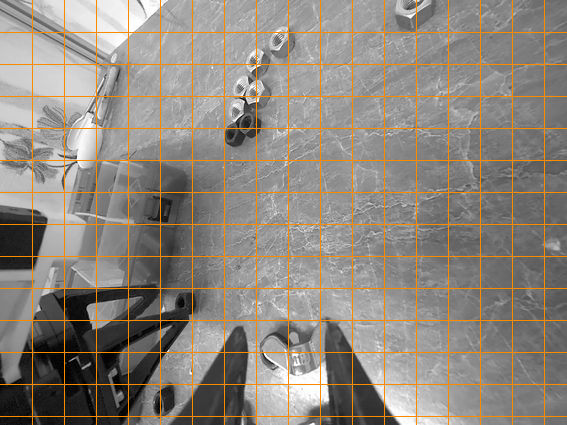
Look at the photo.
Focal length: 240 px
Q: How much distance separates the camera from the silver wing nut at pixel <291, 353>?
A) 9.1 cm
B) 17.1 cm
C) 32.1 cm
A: B)
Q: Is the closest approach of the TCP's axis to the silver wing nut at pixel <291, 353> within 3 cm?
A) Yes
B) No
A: B)
